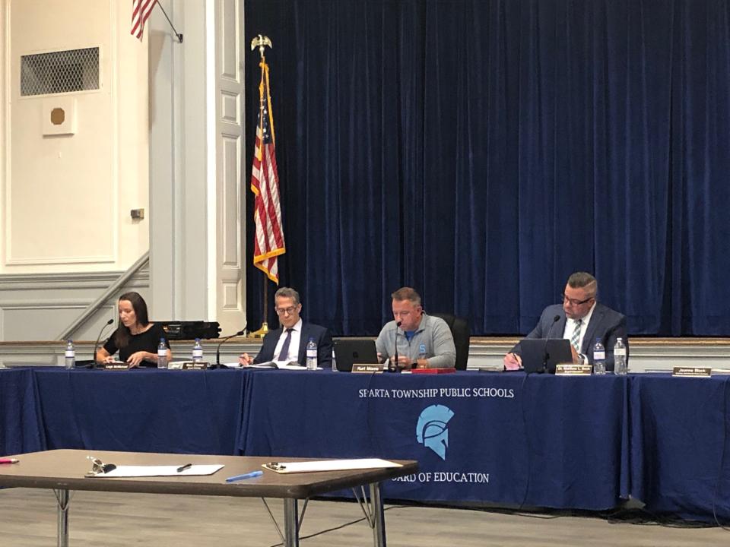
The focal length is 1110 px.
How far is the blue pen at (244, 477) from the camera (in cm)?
302.7
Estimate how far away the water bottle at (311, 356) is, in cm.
646.5
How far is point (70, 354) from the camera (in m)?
7.090
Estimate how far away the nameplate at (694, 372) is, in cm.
523.4
